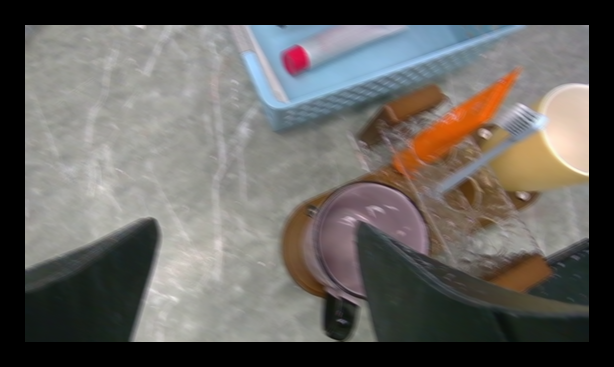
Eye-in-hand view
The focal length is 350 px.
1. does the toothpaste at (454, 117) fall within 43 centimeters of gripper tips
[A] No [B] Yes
[B]
